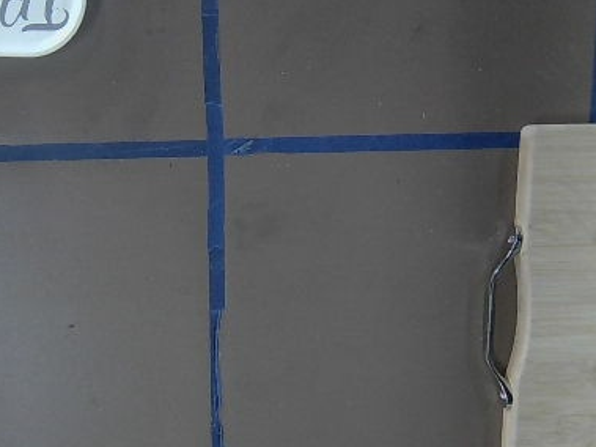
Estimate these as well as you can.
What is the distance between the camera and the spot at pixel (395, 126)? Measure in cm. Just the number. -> 45.9
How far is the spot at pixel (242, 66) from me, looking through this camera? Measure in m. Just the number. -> 0.443
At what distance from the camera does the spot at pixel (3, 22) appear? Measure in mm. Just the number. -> 419
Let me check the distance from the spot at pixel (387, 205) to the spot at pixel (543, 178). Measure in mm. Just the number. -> 94
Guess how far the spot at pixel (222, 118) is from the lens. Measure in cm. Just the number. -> 44.5
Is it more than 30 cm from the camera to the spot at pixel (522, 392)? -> Yes.
